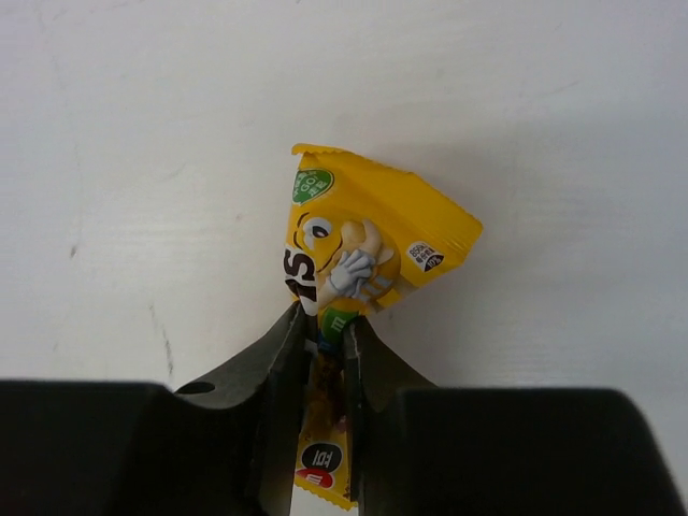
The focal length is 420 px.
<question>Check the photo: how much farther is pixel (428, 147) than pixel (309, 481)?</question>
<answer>around 2.1 centimetres</answer>
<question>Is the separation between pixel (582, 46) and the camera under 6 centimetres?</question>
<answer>no</answer>
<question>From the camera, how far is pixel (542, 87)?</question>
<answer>around 13.8 centimetres</answer>
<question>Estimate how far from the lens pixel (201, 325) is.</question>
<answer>around 18.5 centimetres</answer>
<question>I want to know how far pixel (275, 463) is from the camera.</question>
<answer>around 7.3 centimetres</answer>
